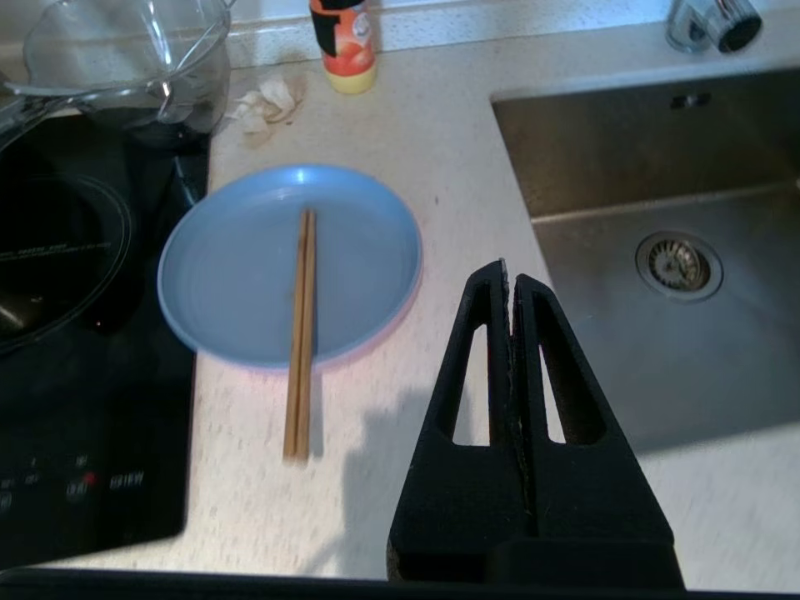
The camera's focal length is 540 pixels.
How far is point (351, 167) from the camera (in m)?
0.537
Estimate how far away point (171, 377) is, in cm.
41.0
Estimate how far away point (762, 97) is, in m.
0.672
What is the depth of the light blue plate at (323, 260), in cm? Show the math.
Real size ≈ 20.8 cm
Edges: (162, 310), (418, 231)
Size in the image = √((418 − 162)² + (310 − 231)²) = 268 px
Distance from the camera = focal length × real size / size in the image = 540 × 20.8 / 268 = 41.9 cm
